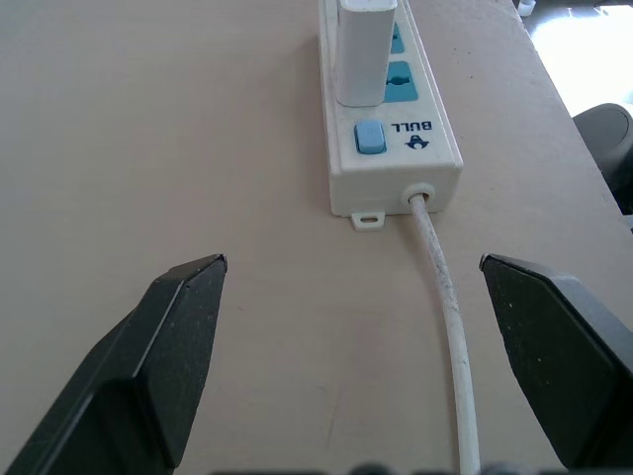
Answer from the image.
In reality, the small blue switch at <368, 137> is 12 millimeters wide.
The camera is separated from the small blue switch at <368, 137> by 168 millimeters.
